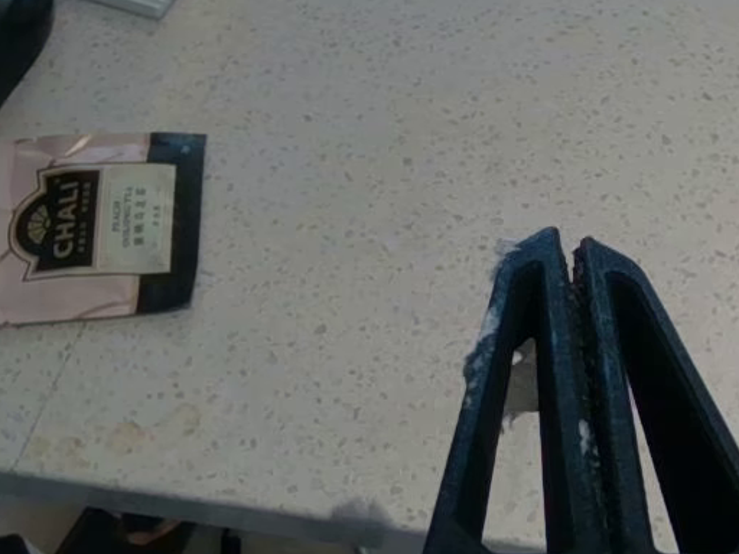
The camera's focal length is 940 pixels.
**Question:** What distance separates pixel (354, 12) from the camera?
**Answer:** approximately 45.8 cm

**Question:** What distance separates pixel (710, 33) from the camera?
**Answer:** approximately 43.1 cm

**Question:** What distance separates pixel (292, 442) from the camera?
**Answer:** approximately 35.3 cm

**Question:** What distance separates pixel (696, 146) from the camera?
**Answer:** approximately 39.9 cm

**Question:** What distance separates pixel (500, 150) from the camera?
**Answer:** approximately 40.9 cm

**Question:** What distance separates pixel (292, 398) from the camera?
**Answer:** approximately 36.1 cm

